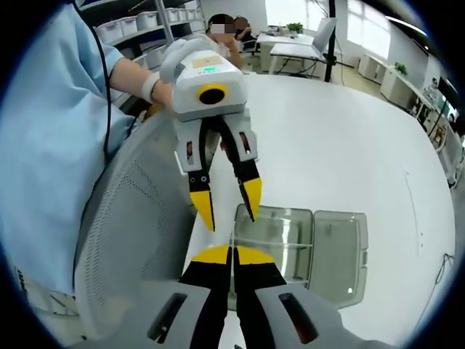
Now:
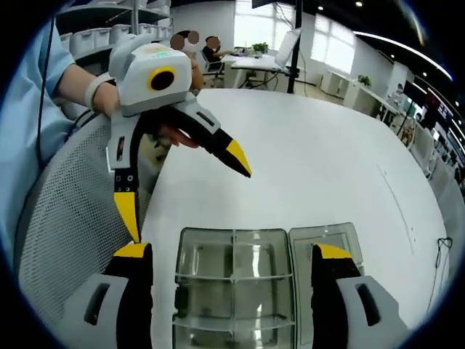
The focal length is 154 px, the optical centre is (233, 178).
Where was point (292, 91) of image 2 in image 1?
[329, 78]
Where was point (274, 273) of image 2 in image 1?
[299, 243]
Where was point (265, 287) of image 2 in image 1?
[291, 253]
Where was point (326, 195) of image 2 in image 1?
[349, 186]
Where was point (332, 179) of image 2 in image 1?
[356, 173]
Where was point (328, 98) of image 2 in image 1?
[365, 83]
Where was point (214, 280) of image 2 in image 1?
[255, 244]
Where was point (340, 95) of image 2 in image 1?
[377, 80]
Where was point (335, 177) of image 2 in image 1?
[359, 171]
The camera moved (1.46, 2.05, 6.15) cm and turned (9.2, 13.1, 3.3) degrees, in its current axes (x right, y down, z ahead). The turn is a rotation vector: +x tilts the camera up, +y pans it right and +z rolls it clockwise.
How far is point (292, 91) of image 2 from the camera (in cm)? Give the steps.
In image 1: (329, 78)
Lens distortion: too large to triangulate
Estimated depth ≈ 76.1 cm
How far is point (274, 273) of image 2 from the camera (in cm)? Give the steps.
In image 1: (299, 243)
Lens distortion: too large to triangulate
Estimated depth ≈ 16.0 cm
